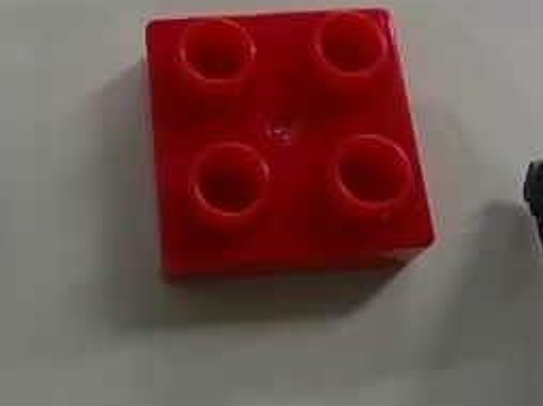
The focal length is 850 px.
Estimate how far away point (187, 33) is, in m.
0.11
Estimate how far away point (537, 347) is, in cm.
10.5
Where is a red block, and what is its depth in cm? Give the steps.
Position in the image: (281, 110)
Edge pixels: (155, 150), (413, 133)
Size in the image = √((413 - 155)² + (150 - 133)²) = 259 px
Physical size ≈ 3.2 cm
Distance from the camera = focal length × physical size / size in the image = 850 × 3.2 / 259 = 10.5 cm
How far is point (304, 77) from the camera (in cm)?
10.8
